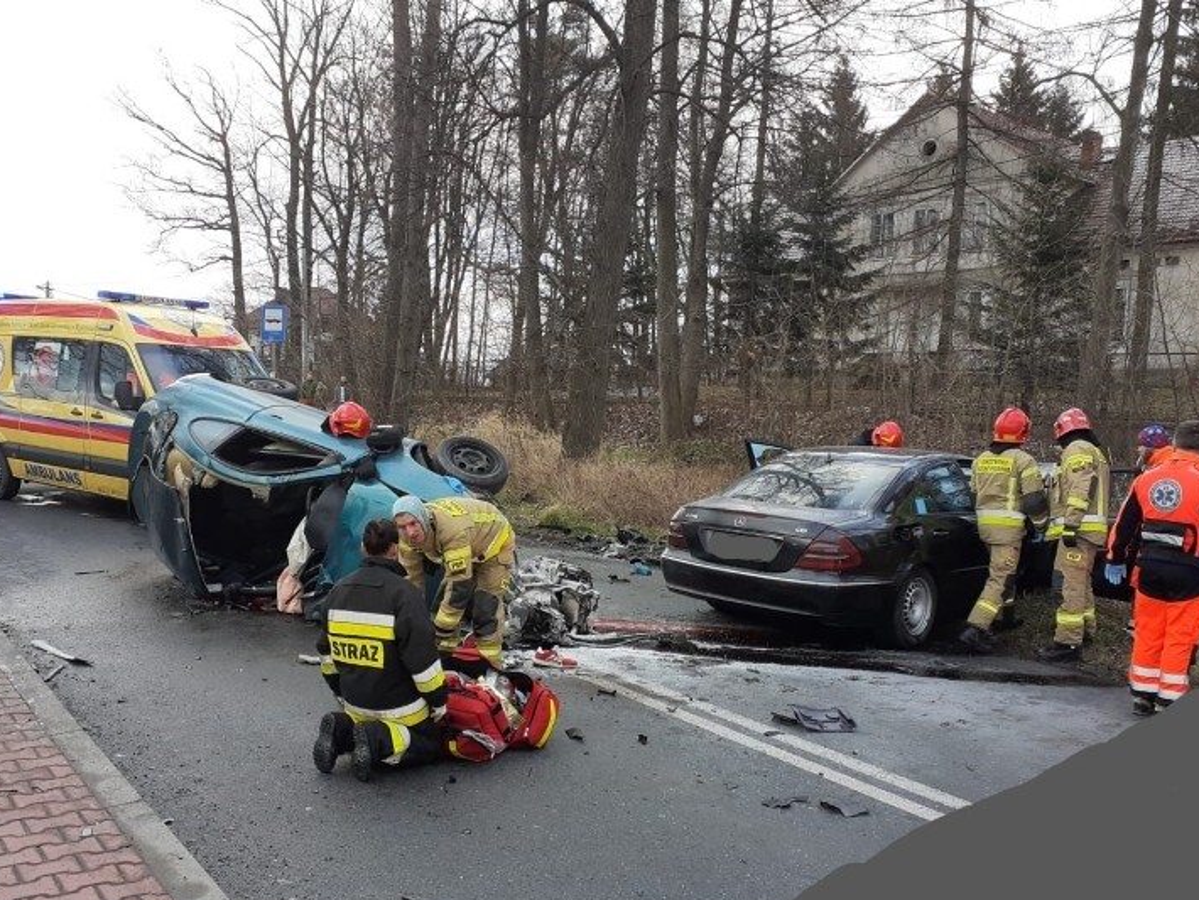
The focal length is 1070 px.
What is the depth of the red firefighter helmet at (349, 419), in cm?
807.0
